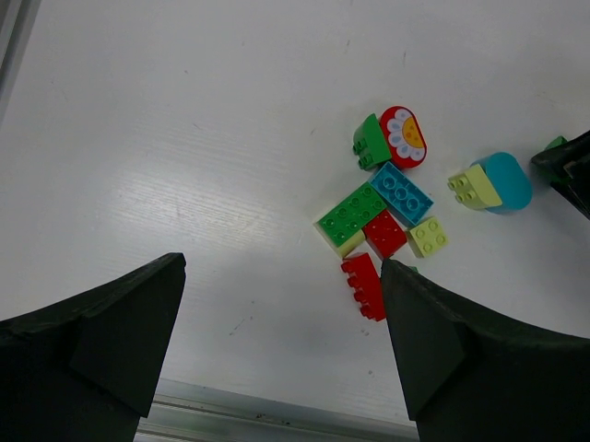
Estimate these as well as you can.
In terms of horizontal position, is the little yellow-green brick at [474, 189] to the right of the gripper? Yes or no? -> Yes.
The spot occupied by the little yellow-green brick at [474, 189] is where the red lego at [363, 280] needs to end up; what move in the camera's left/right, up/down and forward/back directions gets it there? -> Right: 4.5in, then up: 3.5in, then forward: 0.7in.
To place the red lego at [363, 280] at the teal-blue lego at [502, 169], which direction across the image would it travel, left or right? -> Right.
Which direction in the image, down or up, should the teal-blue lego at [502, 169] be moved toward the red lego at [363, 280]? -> Down.
